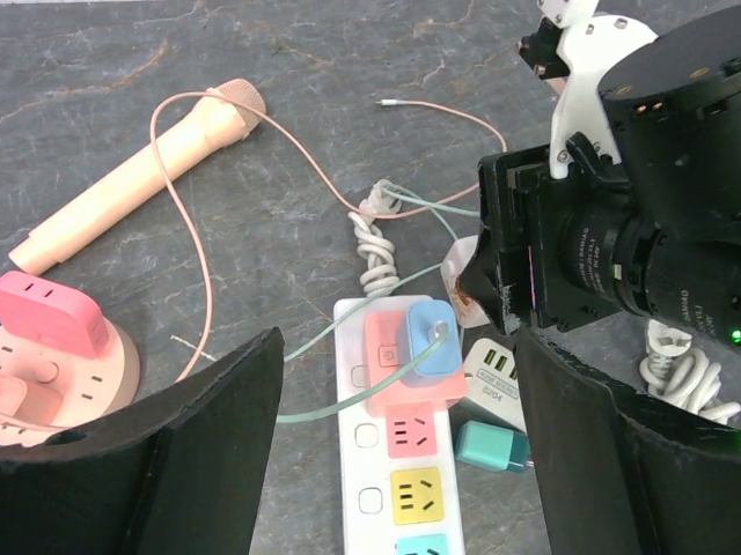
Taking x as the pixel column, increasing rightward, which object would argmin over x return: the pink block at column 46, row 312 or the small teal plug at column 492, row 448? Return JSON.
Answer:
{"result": "the pink block"}
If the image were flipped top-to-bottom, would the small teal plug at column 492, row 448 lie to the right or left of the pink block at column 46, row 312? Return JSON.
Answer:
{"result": "right"}
